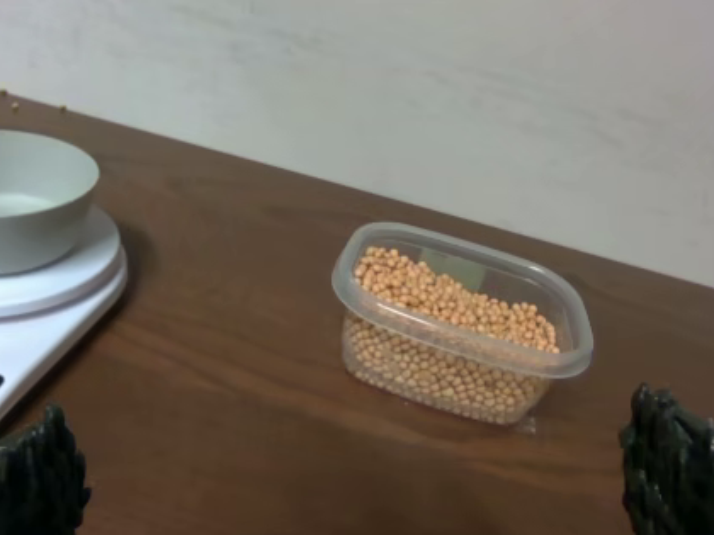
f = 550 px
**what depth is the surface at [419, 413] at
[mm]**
Approximately 347mm.

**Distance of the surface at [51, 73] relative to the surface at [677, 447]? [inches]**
Straight line: 27.7in.

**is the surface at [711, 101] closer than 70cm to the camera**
Yes

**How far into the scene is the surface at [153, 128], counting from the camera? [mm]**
623mm from the camera.

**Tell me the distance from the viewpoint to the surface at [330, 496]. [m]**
Somewhere near 0.280m.

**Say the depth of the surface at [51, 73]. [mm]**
Around 609mm.

